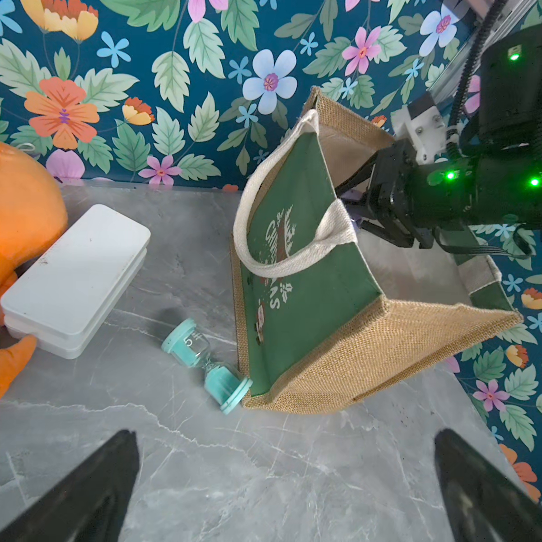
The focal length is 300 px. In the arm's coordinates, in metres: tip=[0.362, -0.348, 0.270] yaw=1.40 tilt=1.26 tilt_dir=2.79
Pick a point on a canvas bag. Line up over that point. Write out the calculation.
Canvas bag: pixel (355, 311)
Where the gripper would land: (146, 523)
Error right in the picture ≈ 0.079 m
Error up in the picture ≈ 0.103 m
Picture right, in the arm's axes = (cos(yaw), sin(yaw)) = (cos(1.40), sin(1.40)) = (0.170, 0.985)
Picture up, in the arm's axes = (-sin(yaw), cos(yaw)) = (-0.985, 0.170)
Move = error right * picture right + error up * picture up = 0.079 * (0.170, 0.985) + 0.103 * (-0.985, 0.170) = (-0.088, 0.095) m
New position = tip + move = (0.362, -0.348) + (-0.088, 0.095) = (0.274, -0.253) m
Length of the move = sqrt((-0.088)^2 + 0.095^2) = 0.129 m
Lined up before the move (within 0.02 m)? 0.129 >= 0.02, so no
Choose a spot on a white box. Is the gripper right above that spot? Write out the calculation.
White box: pixel (57, 306)
Where the gripper would land: (146, 523)
Error right in the picture ≈ -0.125 m
Error up in the picture ≈ 0.132 m
Picture right, in the arm's axes = (cos(yaw), sin(yaw)) = (cos(1.40), sin(1.40)) = (0.170, 0.985)
Picture up, in the arm's axes = (-sin(yaw), cos(yaw)) = (-0.985, 0.170)
Move = error right * picture right + error up * picture up = -0.125 * (0.170, 0.985) + 0.132 * (-0.985, 0.170) = (-0.151, -0.101) m
New position = tip + move = (0.362, -0.348) + (-0.151, -0.101) = (0.211, -0.449) m
Length of the move = sqrt((-0.151)^2 + (-0.101)^2) = 0.182 m
Lined up (within 0.02 m)? 0.182 >= 0.02, so no
